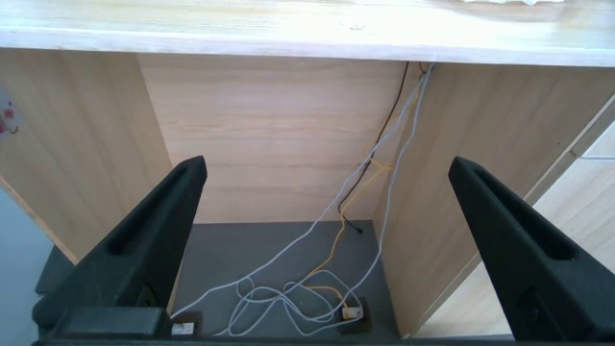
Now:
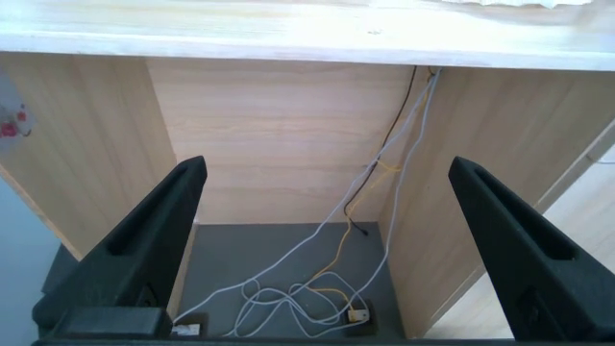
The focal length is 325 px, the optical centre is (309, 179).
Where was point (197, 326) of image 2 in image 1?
[191, 324]
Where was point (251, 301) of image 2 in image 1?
[245, 299]
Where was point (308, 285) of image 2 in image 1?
[303, 283]
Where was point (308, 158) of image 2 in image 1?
[302, 156]
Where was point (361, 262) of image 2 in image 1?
[355, 260]
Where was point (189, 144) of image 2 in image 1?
[183, 143]
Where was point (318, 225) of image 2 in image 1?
[312, 223]
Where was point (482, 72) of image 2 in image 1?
[472, 70]
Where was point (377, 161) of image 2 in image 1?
[370, 160]
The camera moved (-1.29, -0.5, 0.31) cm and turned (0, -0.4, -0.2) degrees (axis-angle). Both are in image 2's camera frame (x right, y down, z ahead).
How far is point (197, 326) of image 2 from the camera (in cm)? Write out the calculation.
Same point in image 1: (191, 324)
Lens distortion: small
With the camera's turn undone = (191, 324) rotated by (0, 0.4, 0.2) degrees = (193, 323)
Parallax in x = 193 - 197 = -4 px, too small to triangulate
Estimated depth: about 102.2 cm
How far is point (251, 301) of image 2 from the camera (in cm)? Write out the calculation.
Same point in image 1: (245, 299)
Lens distortion: small
With the camera's turn undone = (245, 299) rotated by (0, 0.4, 0.2) degrees = (247, 299)
Parallax in x = 247 - 251 = -4 px, too small to triangulate
Estimated depth: about 107.5 cm
